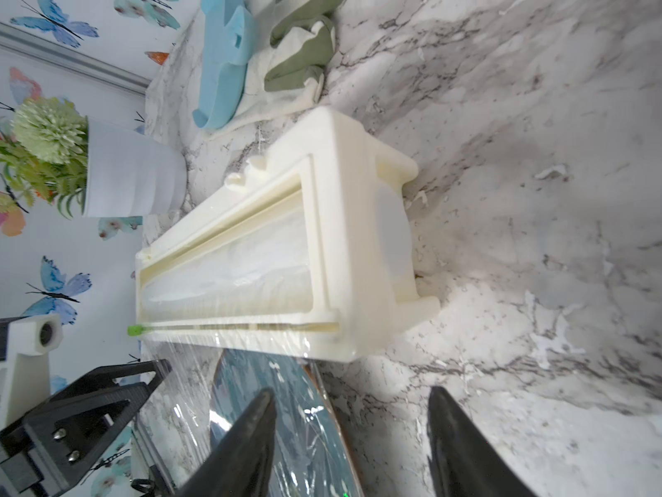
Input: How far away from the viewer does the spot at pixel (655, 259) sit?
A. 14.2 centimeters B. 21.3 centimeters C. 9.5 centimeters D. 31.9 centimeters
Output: C
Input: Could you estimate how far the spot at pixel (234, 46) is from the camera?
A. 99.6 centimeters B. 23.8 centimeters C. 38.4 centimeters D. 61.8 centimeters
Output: B
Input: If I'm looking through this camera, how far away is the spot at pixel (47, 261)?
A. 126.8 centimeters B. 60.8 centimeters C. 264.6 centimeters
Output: B
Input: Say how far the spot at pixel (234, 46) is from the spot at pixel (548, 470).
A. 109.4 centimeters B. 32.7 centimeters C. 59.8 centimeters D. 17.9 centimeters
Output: B
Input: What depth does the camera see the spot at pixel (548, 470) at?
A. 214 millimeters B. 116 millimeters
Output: B
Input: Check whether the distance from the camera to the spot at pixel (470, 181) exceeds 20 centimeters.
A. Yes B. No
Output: B
